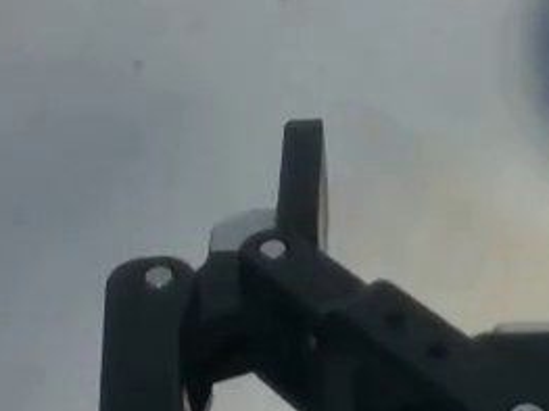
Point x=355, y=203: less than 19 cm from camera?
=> No.
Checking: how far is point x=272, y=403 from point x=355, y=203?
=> About 6.7 cm.
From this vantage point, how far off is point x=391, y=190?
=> About 32.2 cm.
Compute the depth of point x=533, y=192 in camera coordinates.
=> About 32.3 cm.
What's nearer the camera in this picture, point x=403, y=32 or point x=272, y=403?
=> Point x=403, y=32.
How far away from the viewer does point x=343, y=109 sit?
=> About 31.0 cm.
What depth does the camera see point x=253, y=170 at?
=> About 31.8 cm.
